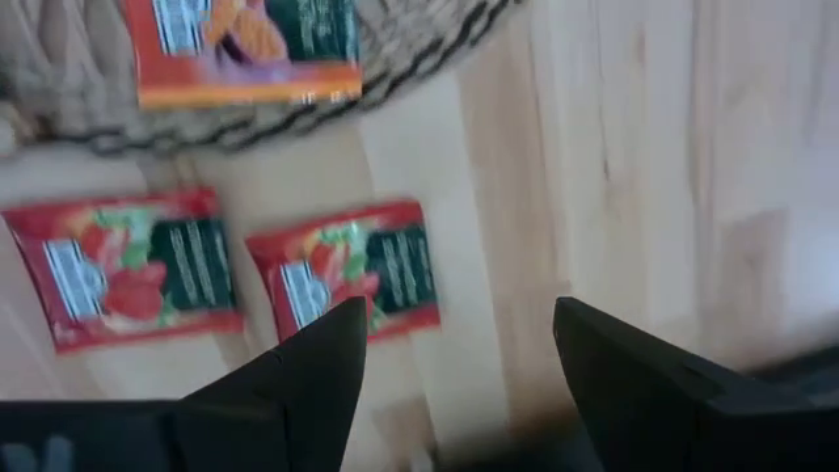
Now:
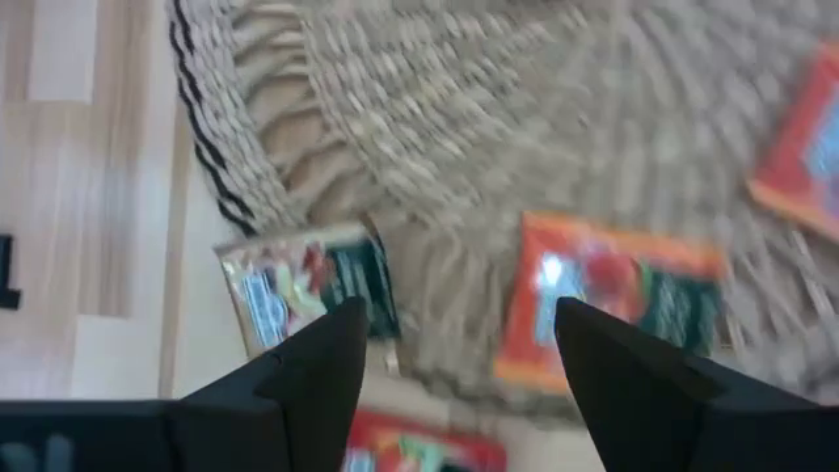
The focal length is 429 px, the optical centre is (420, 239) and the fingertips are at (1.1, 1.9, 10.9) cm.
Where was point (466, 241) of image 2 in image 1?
out of view
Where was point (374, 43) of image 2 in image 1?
out of view
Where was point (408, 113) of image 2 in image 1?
out of view
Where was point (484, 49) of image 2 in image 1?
out of view
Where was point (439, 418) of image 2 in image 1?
[134, 183]
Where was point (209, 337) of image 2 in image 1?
out of view
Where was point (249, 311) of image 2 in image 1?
out of view
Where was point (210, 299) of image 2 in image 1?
out of view
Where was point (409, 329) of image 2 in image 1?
[30, 87]
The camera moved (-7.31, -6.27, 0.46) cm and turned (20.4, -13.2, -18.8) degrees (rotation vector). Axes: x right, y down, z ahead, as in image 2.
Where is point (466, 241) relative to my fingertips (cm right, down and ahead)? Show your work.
In image 1: out of view, so can't triangulate
Depth by eye ~ 17.1 cm
Right of the camera = (x - centre x) * depth / focal length = (466 - 420) * 17.1 / 429 = 1.8 cm
Down from the camera = (y - centre y) * depth / focal length = (241 - 239) * 17.1 / 429 = 0.1 cm
From the fingertips = (right, down, depth) - fingertips = (1.8, 0.1, 17.1) - (1.1, 1.9, 10.9) = (0.7, -1.8, 6.2) cm
Would the fingertips close on that exact spot? no
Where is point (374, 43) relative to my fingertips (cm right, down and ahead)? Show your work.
In image 1: out of view, so can't triangulate
Depth by eye ~ 17.7 cm
Right of the camera = (x - centre x) * depth / focal length = (374 - 420) * 17.7 / 429 = -1.9 cm
Down from the camera = (y - centre y) * depth / focal length = (43 - 239) * 17.7 / 429 = -8.1 cm
From the fingertips = (right, down, depth) - fingertips = (-1.9, -8.1, 17.7) - (1.1, 1.9, 10.9) = (-3.0, -10.0, 6.8) cm
Would the fingertips close on that exact spot? no
